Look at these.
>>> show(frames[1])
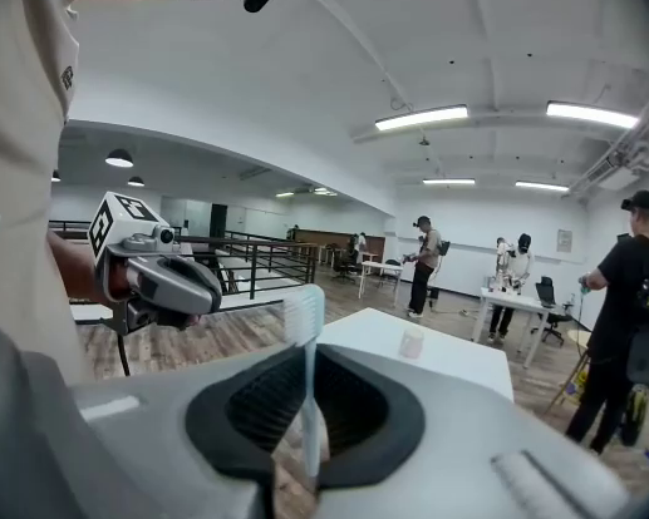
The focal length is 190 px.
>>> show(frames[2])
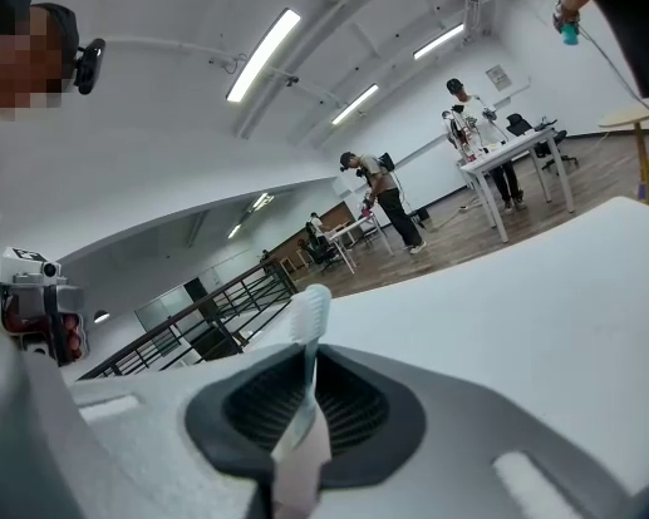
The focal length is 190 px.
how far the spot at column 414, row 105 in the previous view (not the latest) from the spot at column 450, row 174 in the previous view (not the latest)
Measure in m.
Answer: approximately 2.62 m
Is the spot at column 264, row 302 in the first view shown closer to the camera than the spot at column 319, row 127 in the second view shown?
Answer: yes
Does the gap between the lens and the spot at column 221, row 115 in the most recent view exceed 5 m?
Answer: no
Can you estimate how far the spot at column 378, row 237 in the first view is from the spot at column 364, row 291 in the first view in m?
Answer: approximately 2.37 m
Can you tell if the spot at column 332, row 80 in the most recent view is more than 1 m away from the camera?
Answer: yes
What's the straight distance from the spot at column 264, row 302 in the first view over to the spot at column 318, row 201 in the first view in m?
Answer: approximately 3.75 m
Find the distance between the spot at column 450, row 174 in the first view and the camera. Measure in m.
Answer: approximately 4.13 m
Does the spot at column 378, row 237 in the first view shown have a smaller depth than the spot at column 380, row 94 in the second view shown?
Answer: no
